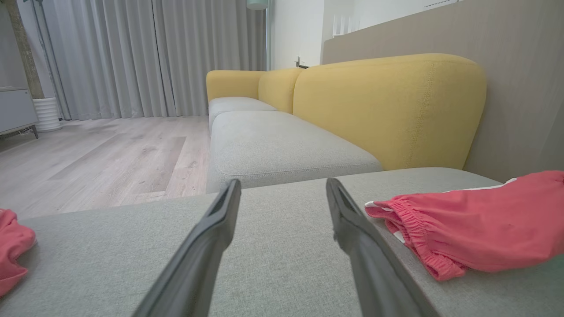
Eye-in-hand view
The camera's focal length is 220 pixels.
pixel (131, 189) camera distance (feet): 4
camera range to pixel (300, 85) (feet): 5
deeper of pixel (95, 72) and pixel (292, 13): pixel (95, 72)
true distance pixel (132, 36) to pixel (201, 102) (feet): 4
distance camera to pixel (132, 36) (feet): 9
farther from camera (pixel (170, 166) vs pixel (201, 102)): pixel (201, 102)
